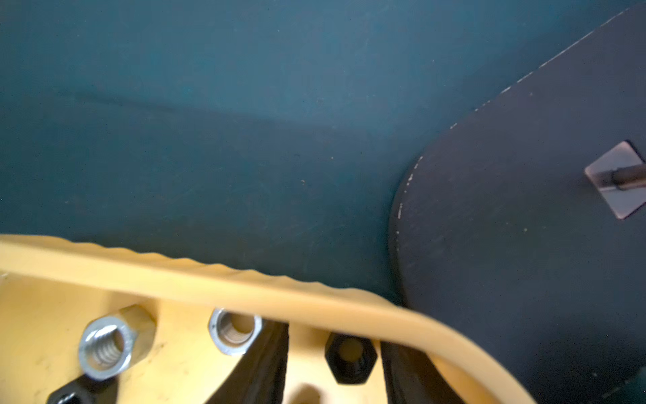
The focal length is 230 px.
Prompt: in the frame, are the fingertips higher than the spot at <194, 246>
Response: no

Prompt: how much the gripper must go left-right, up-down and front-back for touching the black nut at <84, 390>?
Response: 10.2 cm left, 2.1 cm down, 1.2 cm back

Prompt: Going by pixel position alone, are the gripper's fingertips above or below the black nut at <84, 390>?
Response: above

